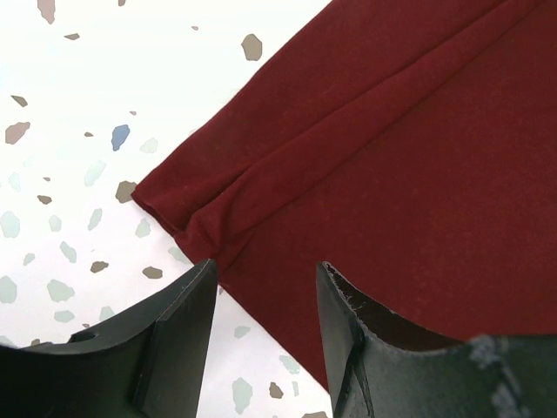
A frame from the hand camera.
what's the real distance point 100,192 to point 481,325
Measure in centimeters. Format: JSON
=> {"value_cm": 27.8}
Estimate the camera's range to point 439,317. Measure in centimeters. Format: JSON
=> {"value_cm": 23.0}
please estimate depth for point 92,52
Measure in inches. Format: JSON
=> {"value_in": 9.1}
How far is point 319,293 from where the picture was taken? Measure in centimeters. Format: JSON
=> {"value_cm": 13.4}
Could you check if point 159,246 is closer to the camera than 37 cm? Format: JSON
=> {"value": true}
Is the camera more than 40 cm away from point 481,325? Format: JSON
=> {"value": false}
